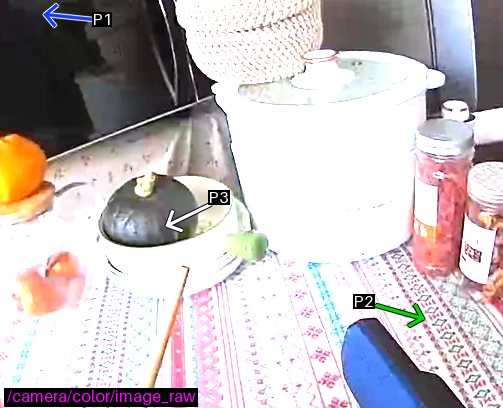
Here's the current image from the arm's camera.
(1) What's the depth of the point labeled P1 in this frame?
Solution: The camera is separated from the point labeled P1 by 0.510m.
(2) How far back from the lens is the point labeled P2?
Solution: From where the picture was taken, the point labeled P2 is about 0.408m away.
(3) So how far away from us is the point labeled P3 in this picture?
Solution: The estimated depth of the point labeled P3 from the camera is 0.458m.
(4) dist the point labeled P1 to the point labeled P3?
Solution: As the crow flies, the point labeled P1 to the point labeled P3 is 0.309m.
